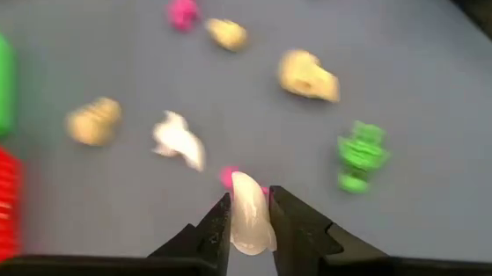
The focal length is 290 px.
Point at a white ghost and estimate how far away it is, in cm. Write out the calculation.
Pixel: (252, 233)
Edges: (253, 179), (253, 254)
Apparent size = 254 - 179 = 75 px
Real size ≈ 2.6 cm
Depth = focal length · real size / apparent size = 290 · 2.6 / 75 = 10.1 cm
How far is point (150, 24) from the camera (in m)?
0.222
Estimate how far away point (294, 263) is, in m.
0.069
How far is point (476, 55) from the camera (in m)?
0.153
